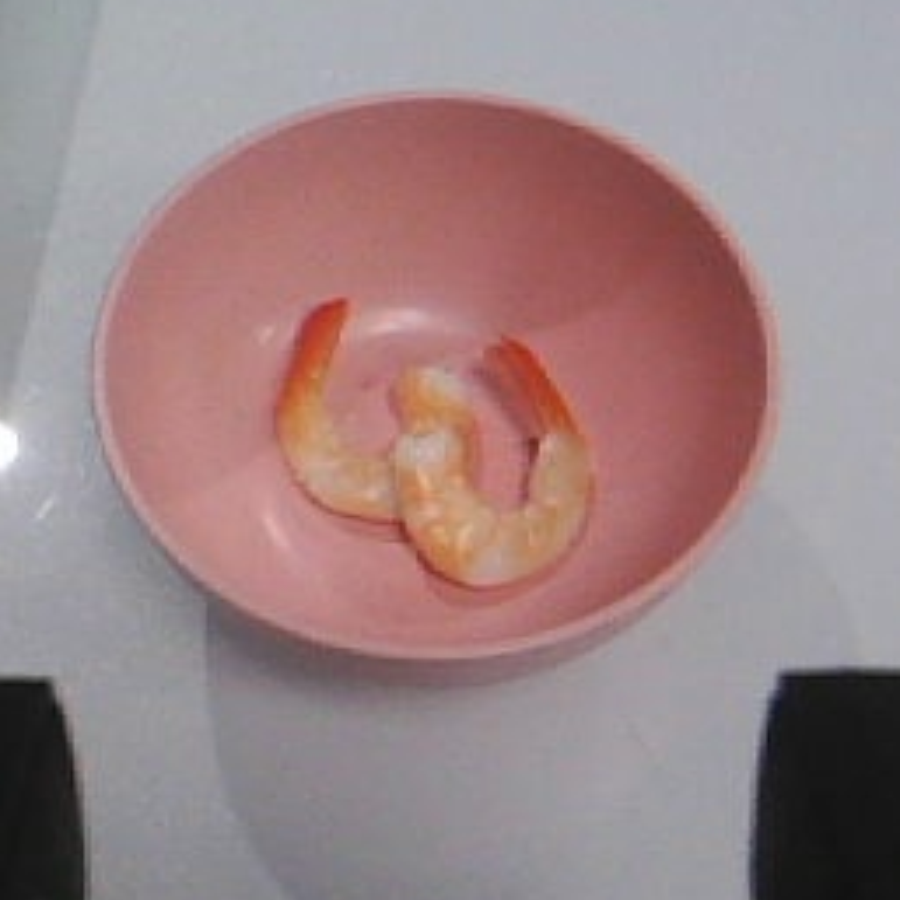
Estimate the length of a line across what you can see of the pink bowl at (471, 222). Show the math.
Real span: about 13.2 cm
Edges: (96, 376), (775, 376)
Span in pixels = 775 - 96 = 679 px
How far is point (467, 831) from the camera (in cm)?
34.7
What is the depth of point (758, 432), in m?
0.326
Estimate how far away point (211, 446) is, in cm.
37.2
